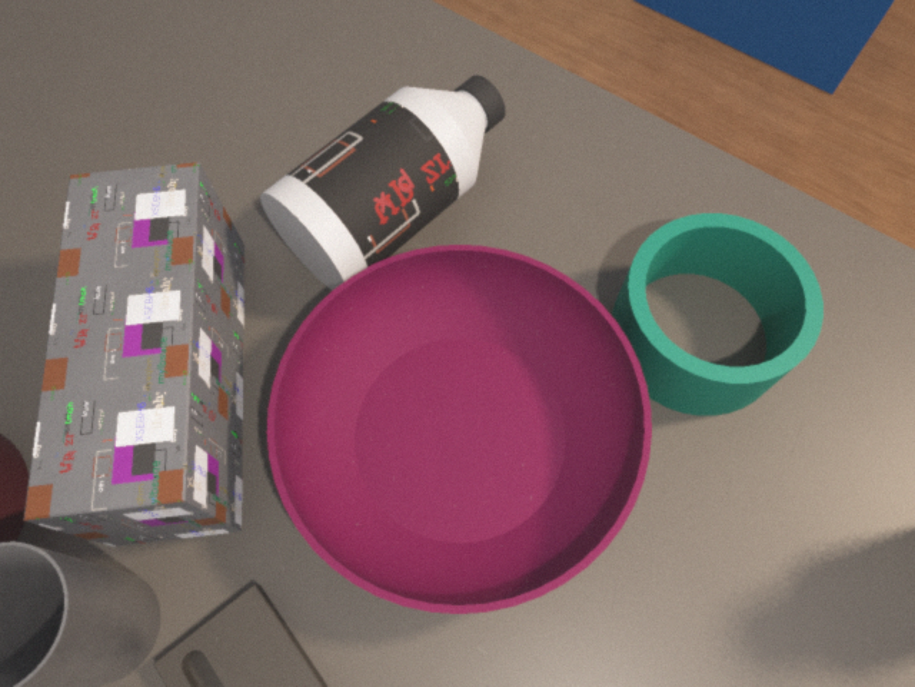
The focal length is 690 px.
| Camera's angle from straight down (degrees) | 24° |
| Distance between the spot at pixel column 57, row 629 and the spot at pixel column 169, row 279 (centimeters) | 16.8 cm |
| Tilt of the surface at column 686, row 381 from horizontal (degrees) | 90° |
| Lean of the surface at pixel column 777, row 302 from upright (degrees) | 0° |
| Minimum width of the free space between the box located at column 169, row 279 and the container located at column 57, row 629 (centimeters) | 1.0 cm |
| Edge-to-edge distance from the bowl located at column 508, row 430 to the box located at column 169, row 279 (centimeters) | 2.5 cm |
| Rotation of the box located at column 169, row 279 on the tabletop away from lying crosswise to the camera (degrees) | 83° |
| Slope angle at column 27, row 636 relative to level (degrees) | 89° |
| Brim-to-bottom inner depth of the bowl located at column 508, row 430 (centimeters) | 4.0 cm |
